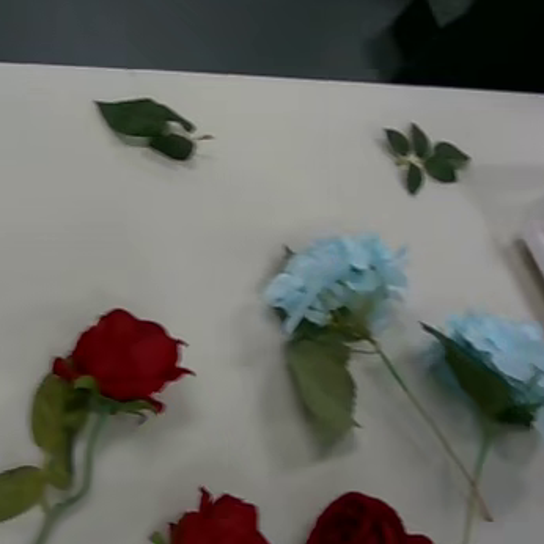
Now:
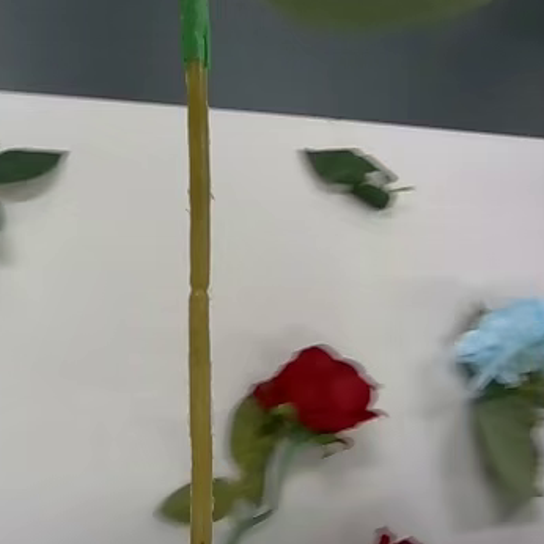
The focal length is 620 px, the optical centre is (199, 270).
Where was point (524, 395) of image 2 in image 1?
[334, 331]
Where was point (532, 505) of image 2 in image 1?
[349, 436]
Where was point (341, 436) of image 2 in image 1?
[153, 400]
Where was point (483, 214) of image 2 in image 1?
[287, 158]
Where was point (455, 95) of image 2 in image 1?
[272, 48]
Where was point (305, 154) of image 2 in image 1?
[99, 107]
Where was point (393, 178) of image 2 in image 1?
[192, 127]
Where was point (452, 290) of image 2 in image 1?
[260, 236]
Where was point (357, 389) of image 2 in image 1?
[162, 349]
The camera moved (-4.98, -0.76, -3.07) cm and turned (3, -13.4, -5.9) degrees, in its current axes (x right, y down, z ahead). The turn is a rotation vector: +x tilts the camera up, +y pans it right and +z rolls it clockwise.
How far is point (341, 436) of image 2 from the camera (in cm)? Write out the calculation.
Match in image 1: (153, 400)
Lens distortion: small
Without the rotation = (153, 400) rotated by (-3, 13.4, 5.9) degrees = (284, 438)
Parallax in x = 284 - 341 = -57 px
Pixels from centre = 284 - 199 = 85 px
Depth = (focal length * move right - pixels from centre * move ahead) / parallax = (620 * (-4.98) - 85 * (-3.07)) / (-57) = (-3087.6 - (-260.95)) / (-57) = -2826.65 / (-57) = 49.6 cm
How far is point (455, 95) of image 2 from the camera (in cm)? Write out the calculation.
Match in image 1: (272, 48)
Lens distortion: small
Without the rotation = (272, 48) rotated by (-3, 13.4, 5.9) degrees = (446, 88)
Parallax in x = 446 - 455 = -9 px, too small to triangulate
Estimated depth: about 198.1 cm
